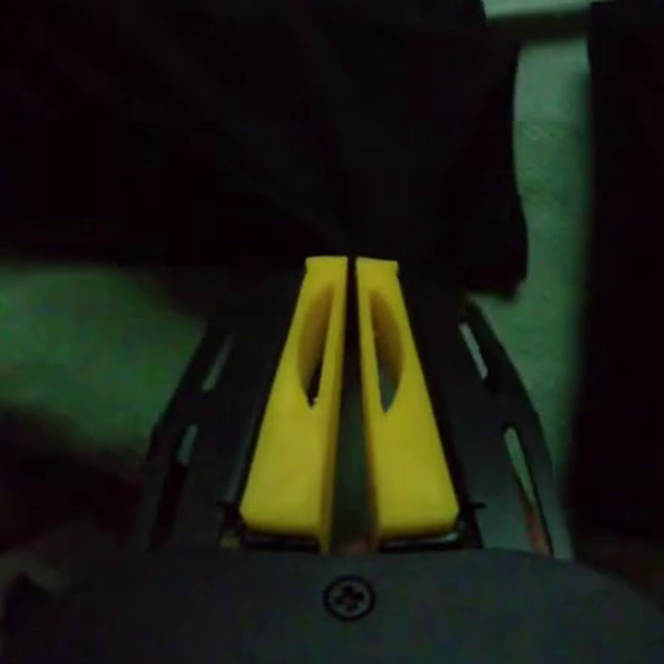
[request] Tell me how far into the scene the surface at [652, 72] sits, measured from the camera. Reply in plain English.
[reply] Along the camera's viewing axis, the surface at [652, 72] is 17.6 cm out.
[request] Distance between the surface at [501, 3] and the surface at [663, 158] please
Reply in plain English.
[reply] The actual distance between the surface at [501, 3] and the surface at [663, 158] is close to 19.8 cm.
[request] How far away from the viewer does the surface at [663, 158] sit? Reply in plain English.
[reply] The depth at the surface at [663, 158] is 18.0 cm.
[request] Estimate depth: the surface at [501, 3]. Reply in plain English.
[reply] Looking through the camera, the surface at [501, 3] is about 26.3 cm away.
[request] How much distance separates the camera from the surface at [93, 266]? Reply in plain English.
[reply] The distance from the camera to the surface at [93, 266] is 25.4 cm.
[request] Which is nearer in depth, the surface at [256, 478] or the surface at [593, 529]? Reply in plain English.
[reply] Measured from the camera, the closer of the surface at [256, 478] and the surface at [593, 529] is the surface at [256, 478].
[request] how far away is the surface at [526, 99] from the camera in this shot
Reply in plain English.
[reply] The surface at [526, 99] lies at roughly 25.8 cm from the camera.
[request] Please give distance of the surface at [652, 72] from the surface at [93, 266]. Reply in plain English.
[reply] The surface at [652, 72] and the surface at [93, 266] are 37.4 cm apart.
